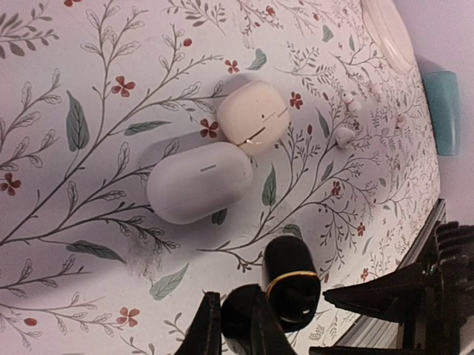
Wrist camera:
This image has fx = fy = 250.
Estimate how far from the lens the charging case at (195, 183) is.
About 13.3 centimeters.
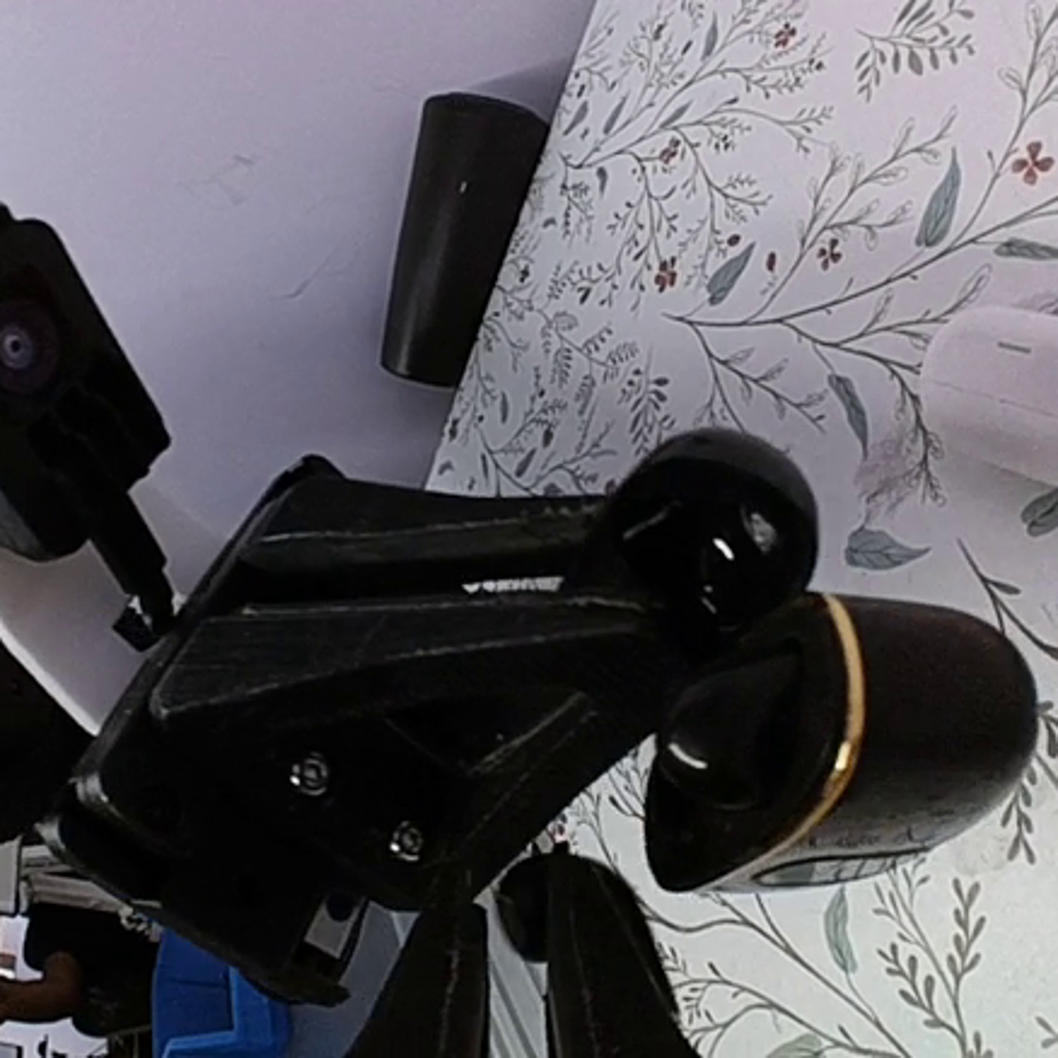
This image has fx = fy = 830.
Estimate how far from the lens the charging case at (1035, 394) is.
About 16.1 centimeters.
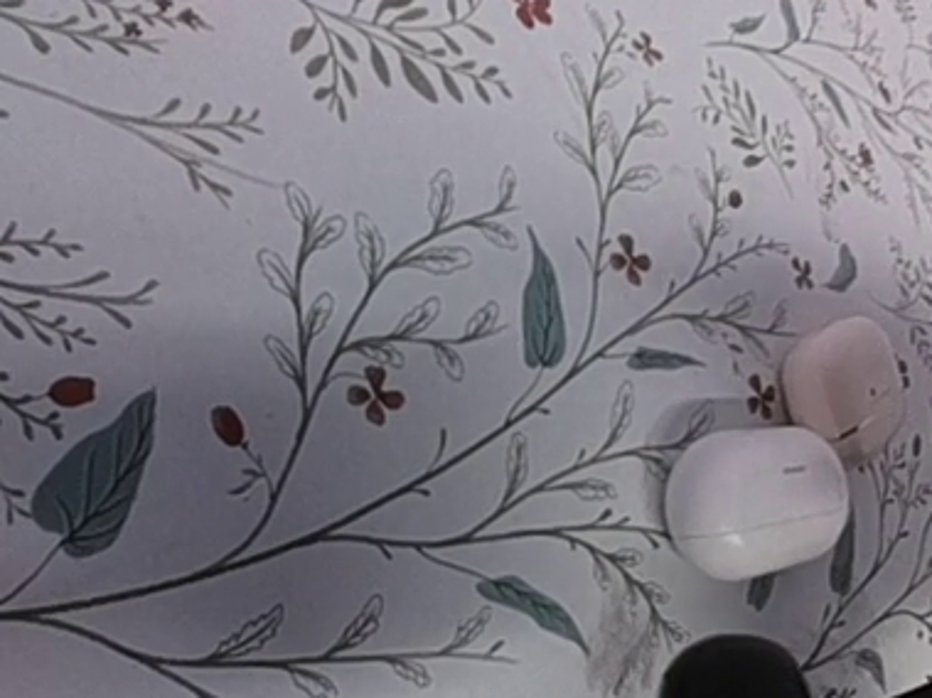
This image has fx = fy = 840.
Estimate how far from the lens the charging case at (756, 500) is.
About 20.9 centimeters.
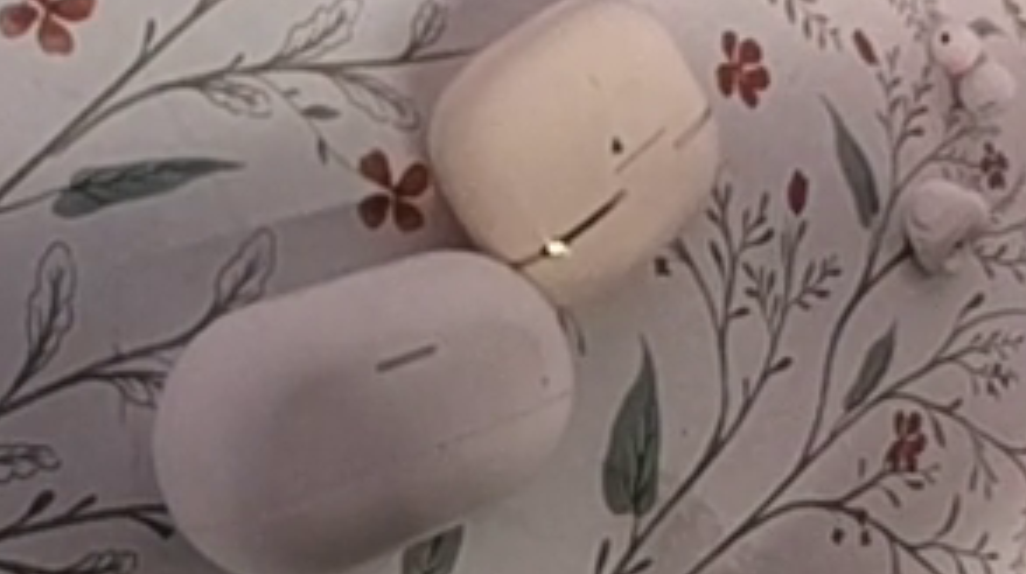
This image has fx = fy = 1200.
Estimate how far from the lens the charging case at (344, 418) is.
About 15.6 centimeters.
